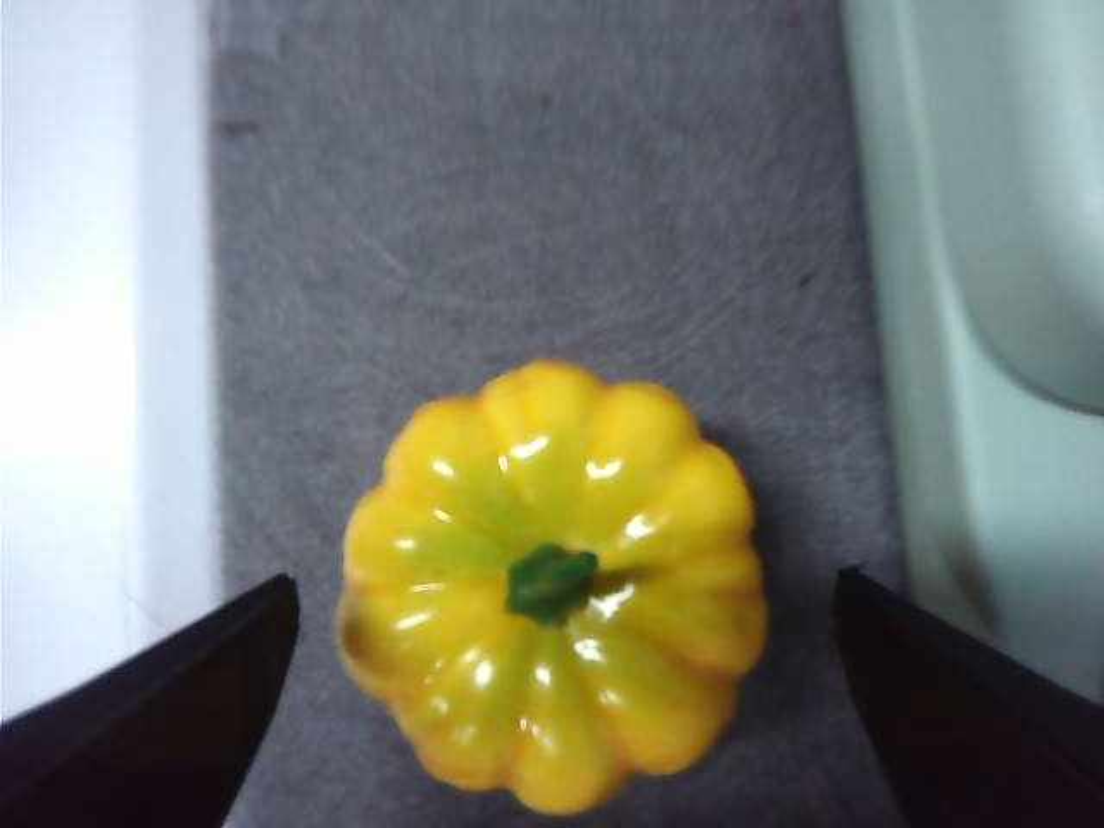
Give your best guess for how wide the pumpkin at (475, 689) is.
(A) 0.041 m (B) 0.071 m (C) 0.014 m (D) 0.024 m
Answer: B
